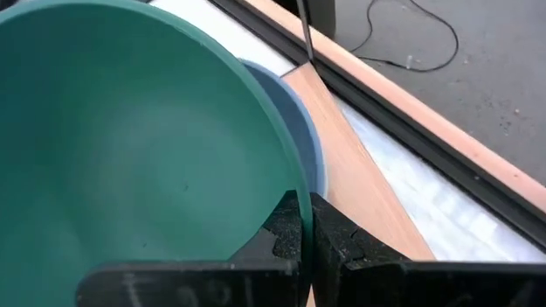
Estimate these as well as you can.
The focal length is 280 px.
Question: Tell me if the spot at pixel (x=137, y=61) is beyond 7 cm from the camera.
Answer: yes

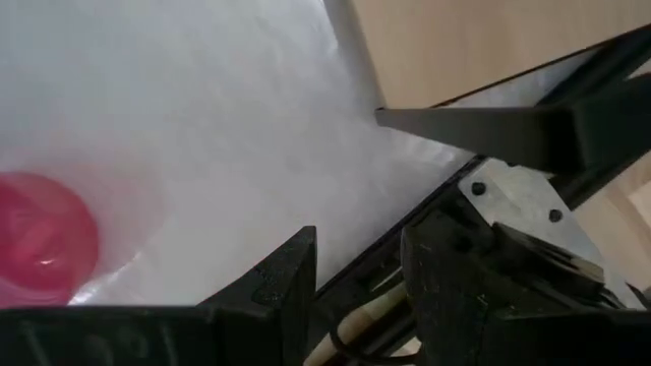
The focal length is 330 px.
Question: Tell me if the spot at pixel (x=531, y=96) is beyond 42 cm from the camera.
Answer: no

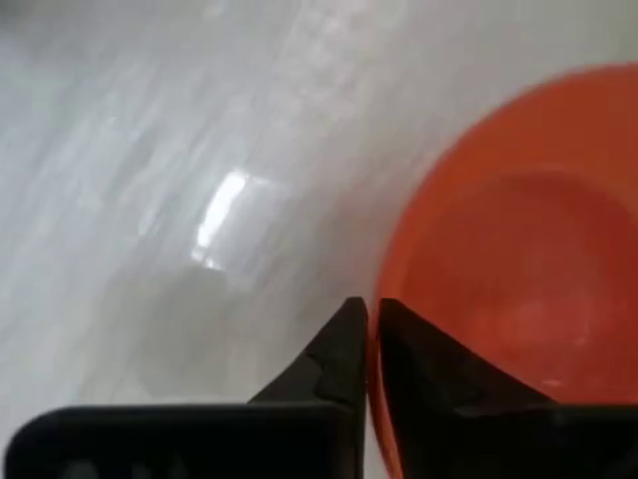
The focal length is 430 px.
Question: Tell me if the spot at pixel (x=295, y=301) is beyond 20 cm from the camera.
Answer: no

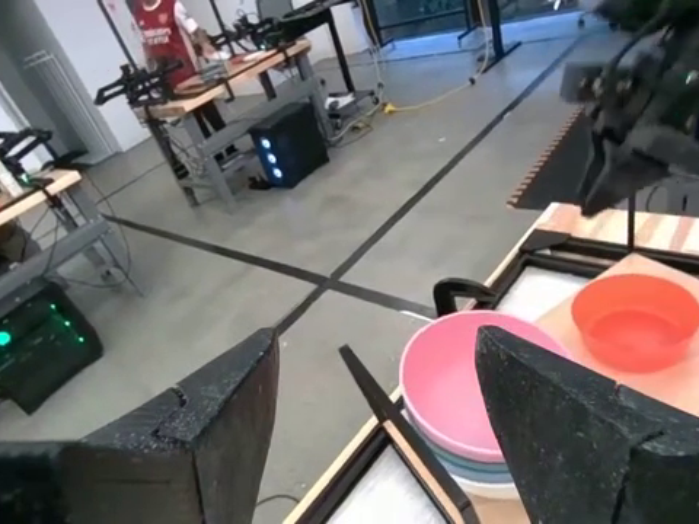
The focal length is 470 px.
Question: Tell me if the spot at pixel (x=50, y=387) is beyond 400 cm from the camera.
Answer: no

